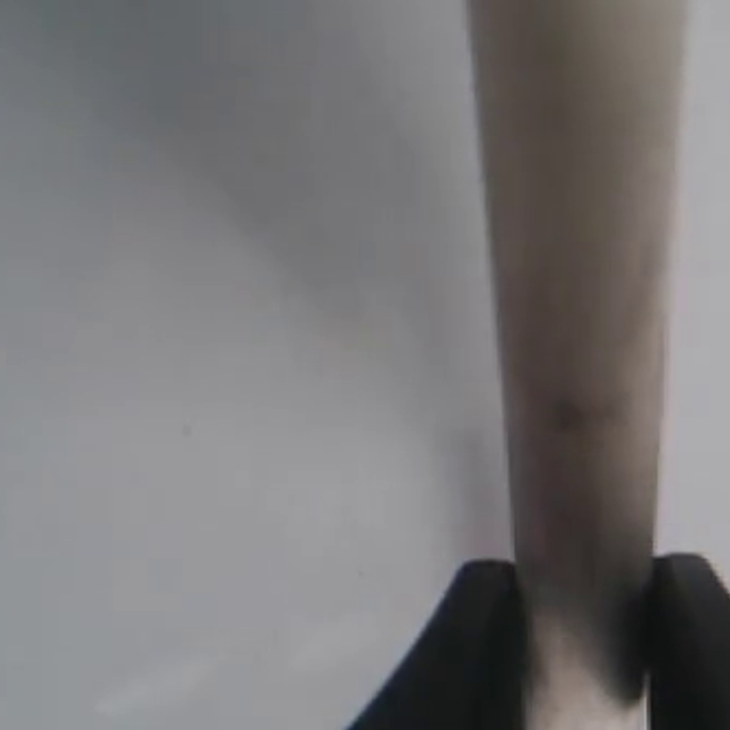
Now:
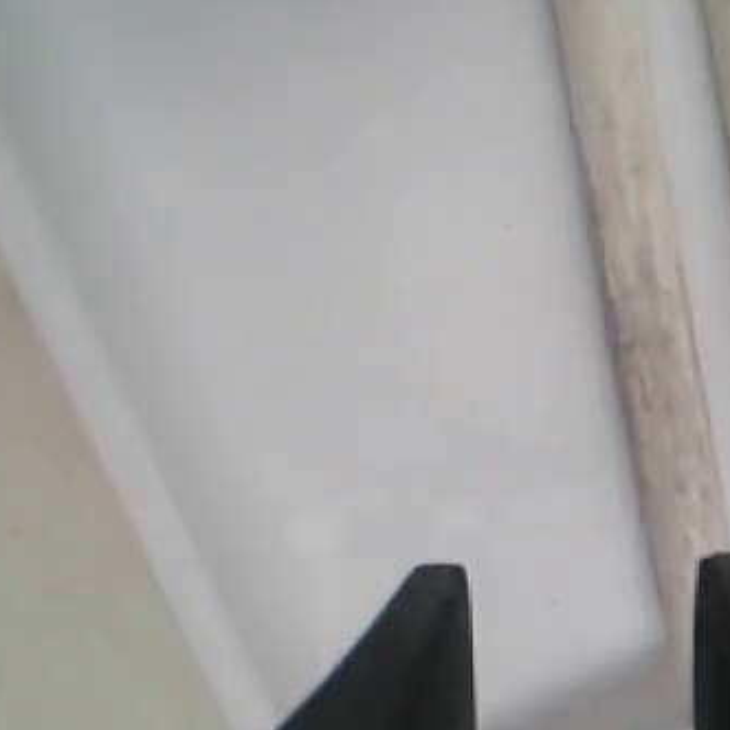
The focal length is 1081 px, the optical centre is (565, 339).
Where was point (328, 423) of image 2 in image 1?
out of view
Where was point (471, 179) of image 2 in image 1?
[125, 364]
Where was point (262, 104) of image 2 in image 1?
out of view
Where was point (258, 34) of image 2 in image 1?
out of view
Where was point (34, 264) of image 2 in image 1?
out of view
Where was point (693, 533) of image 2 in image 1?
out of view
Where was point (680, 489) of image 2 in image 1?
out of view
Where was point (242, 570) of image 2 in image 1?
out of view
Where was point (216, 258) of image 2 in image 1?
out of view
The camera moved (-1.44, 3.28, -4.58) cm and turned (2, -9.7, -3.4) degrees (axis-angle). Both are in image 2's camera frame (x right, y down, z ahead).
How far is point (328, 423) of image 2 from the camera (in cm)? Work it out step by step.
Match in image 1: out of view, so can't triangulate
Depth by eye ≈ 18.4 cm
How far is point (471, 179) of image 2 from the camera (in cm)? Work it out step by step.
Match in image 1: (125, 364)
Lens distortion: small
With the camera's turn undone = (125, 364) rotated by (-2, 9.7, 3.4) degrees = (324, 380)
Parallax in y = 380 − 179 = 201 px
Pixels from centre = 380 − 339 = 41 px
Depth = (focal length × move down − pixels from centre × move ahead) ÷ parallax = (1081 × 3.28 − 41 × (-4.58)) ÷ 201 = (3545.68 − (-187.78)) ÷ 201 = 3733.46 ÷ 201 = 18.6 cm
